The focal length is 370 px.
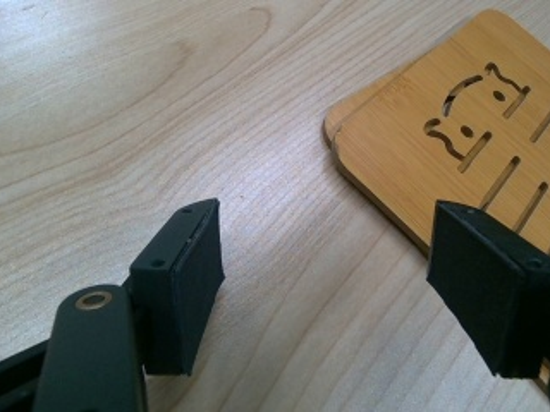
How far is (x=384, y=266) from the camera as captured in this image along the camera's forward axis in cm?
12.6

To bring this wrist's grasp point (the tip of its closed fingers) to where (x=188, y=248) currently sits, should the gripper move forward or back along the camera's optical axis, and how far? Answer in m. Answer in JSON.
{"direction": "back", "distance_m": 0.039}

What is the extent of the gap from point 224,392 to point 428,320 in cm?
6.9

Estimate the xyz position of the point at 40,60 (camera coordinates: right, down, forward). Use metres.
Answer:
(-0.082, -0.051, 0.132)

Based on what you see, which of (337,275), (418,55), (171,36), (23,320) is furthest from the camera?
(418,55)

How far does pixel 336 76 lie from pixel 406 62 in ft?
0.126

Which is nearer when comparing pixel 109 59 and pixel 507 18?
pixel 109 59

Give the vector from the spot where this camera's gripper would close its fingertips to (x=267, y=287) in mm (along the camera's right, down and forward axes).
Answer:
(-18, 19, 4)

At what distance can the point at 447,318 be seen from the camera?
0.123 m

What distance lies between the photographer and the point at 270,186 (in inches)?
5.11

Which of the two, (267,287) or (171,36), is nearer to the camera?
(267,287)

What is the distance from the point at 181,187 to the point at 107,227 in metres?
0.025

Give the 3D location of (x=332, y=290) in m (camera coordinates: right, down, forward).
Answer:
(0.019, 0.027, 0.119)

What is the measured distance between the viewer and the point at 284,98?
5.74 inches

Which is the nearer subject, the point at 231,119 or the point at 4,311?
the point at 4,311

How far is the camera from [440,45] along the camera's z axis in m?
0.164

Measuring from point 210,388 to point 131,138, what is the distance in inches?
3.27

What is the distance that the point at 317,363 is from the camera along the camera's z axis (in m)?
0.110

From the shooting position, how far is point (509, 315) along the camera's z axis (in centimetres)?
6.6

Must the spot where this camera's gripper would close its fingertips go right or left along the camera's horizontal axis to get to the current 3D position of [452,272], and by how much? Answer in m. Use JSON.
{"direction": "right", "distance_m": 0.026}

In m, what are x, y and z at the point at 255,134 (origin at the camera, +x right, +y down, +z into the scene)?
(-0.007, -0.026, 0.137)

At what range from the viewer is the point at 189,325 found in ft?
0.233

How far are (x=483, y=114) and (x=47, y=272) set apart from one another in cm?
16.8

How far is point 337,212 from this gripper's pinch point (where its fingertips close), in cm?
2.0

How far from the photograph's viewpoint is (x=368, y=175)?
129 millimetres

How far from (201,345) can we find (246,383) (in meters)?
0.016

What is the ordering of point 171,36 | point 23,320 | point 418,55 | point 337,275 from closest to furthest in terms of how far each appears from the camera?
1. point 23,320
2. point 337,275
3. point 171,36
4. point 418,55
